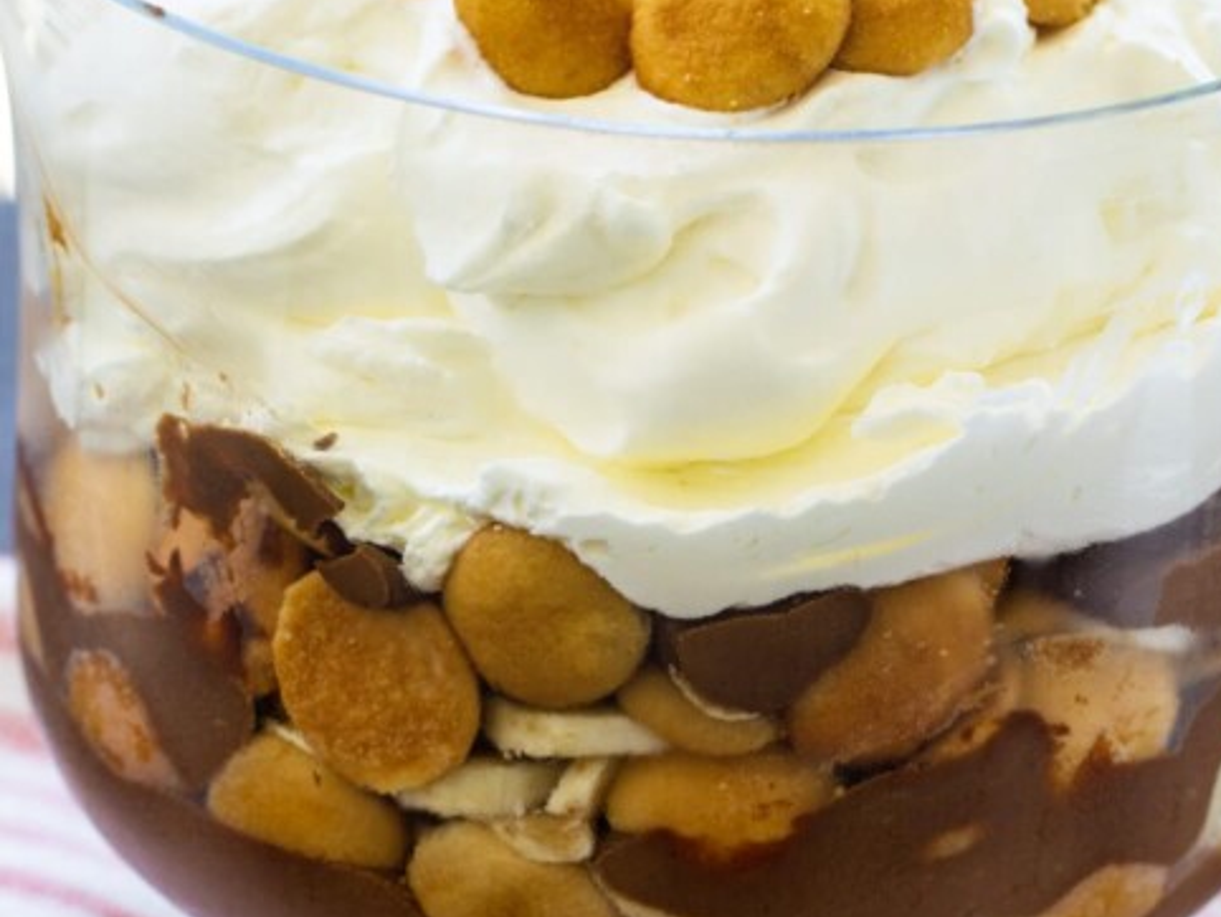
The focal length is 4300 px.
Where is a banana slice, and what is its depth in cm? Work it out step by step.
Location: (566, 733)
Edge pixels: (485, 725), (667, 746)
Size in the image = sqrt((667 - 485)^2 + (746 - 725)^2) = 183 px
Actual size ≈ 2.6 cm
Depth = focal length * actual size / size in the image = 4300 * 2.6 / 183 = 61.1 cm
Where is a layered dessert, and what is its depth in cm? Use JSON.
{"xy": [680, 393], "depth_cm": 59.0}
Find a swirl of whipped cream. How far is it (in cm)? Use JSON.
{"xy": [697, 249], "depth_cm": 59.4}
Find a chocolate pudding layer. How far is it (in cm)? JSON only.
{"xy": [667, 753], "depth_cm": 60.1}
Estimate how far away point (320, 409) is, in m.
0.60
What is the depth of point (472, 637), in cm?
59.2
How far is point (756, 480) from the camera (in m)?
0.60
